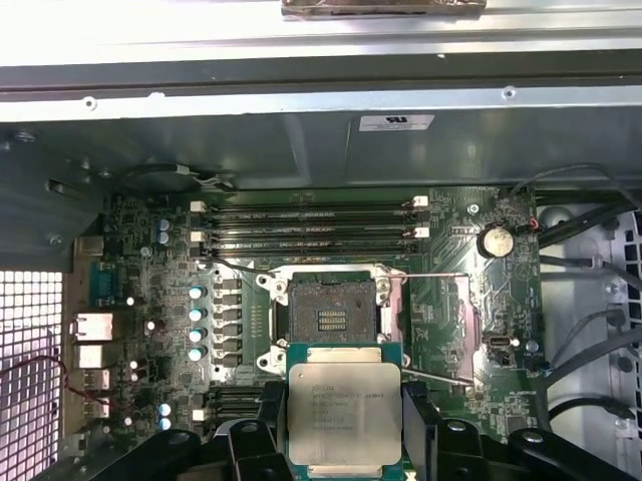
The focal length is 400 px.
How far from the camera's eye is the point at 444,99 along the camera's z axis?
12.9cm

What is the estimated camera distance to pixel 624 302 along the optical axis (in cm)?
27.5

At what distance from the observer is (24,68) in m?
0.132

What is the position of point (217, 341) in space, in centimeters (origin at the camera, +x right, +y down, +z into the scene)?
(-6.9, 6.6, 27.1)

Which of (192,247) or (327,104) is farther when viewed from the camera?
(192,247)

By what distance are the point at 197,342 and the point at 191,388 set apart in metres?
0.031

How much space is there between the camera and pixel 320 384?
152mm

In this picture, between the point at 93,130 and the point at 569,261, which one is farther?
the point at 569,261

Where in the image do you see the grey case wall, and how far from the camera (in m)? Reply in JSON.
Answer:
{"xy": [300, 150], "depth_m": 0.202}

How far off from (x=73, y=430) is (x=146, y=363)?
5.5cm

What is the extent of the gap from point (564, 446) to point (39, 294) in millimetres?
251

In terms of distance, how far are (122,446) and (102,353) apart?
72mm

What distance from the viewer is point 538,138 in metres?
0.187

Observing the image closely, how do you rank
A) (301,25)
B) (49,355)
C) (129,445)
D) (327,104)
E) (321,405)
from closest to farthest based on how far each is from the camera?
(327,104)
(321,405)
(49,355)
(129,445)
(301,25)

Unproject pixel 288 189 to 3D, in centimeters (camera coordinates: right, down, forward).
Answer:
(-2.1, -3.9, 27.9)

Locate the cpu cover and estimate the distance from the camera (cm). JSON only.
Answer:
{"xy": [467, 329], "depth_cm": 26.9}

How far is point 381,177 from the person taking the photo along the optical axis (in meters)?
0.262

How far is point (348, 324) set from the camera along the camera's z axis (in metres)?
0.267

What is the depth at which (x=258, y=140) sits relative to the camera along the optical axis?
7.44 inches
